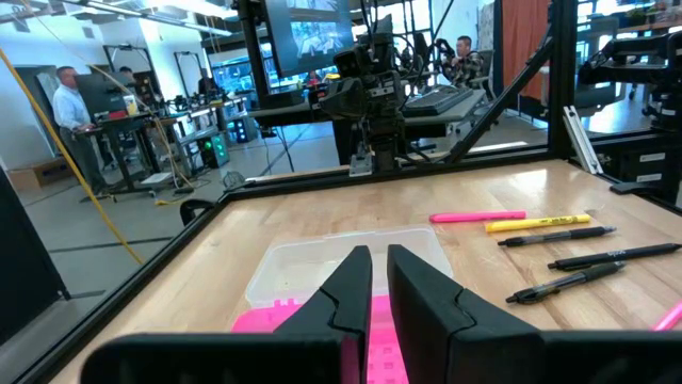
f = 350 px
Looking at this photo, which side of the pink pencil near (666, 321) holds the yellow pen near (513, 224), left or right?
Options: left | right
left

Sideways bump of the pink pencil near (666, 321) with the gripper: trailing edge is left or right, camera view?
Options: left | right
left

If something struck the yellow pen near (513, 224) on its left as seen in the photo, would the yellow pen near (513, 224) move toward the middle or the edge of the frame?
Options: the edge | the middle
the edge

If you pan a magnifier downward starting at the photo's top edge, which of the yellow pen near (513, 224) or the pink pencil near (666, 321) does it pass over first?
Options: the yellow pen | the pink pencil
the yellow pen

